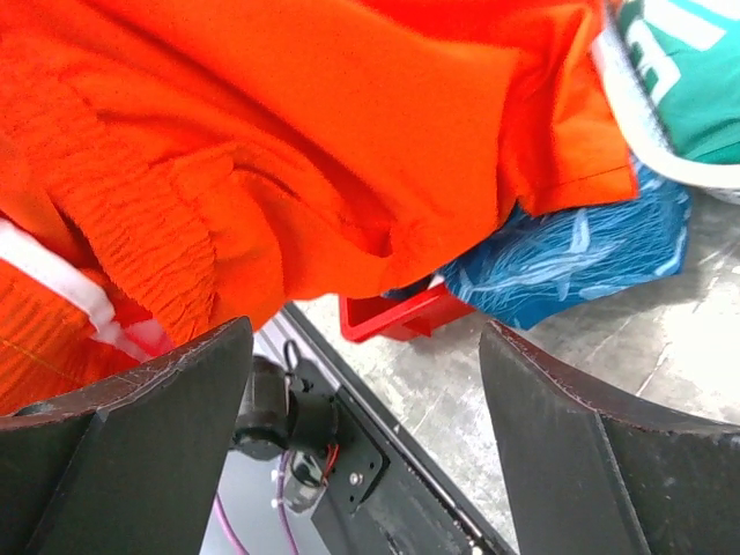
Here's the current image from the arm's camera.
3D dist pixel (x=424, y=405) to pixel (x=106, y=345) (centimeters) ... 33.1
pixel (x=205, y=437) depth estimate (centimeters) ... 11.1
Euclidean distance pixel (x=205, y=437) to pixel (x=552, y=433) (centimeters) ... 8.1
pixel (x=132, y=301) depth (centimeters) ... 15.9
